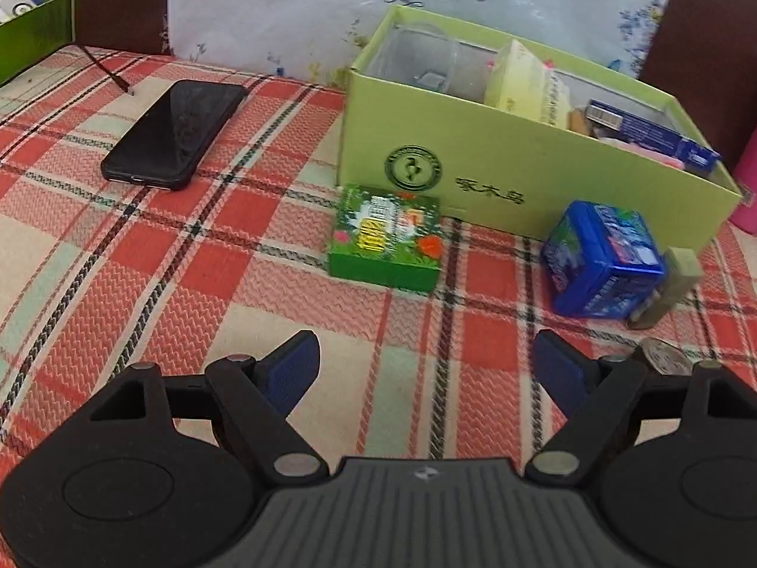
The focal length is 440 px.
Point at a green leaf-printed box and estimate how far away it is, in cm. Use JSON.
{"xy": [387, 236], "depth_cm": 24.4}
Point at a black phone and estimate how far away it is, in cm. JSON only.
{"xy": [163, 148], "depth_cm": 26.8}
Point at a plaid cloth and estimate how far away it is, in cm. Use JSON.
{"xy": [84, 273], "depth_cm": 19.0}
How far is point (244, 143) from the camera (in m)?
0.30
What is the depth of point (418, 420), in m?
0.19
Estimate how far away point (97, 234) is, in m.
0.21
